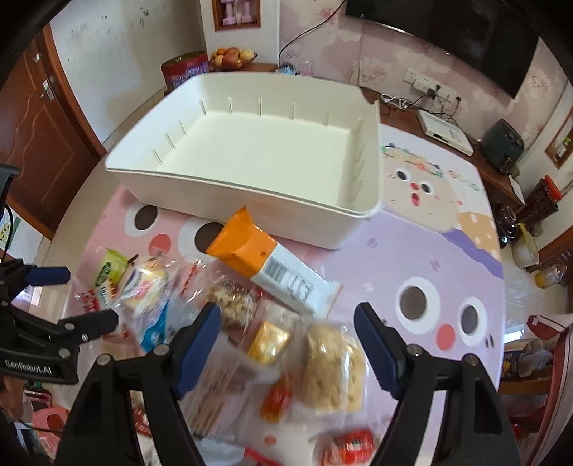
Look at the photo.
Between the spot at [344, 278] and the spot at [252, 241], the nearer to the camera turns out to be the spot at [252, 241].
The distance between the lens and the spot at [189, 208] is 22.9 centimeters.
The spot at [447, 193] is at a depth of 27.8 centimeters.
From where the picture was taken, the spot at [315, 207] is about 15.8 centimeters away.
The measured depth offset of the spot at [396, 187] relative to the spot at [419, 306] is 6.9 centimeters.
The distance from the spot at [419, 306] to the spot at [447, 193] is 20.1 centimeters.
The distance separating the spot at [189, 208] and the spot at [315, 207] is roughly 14.9 centimeters.
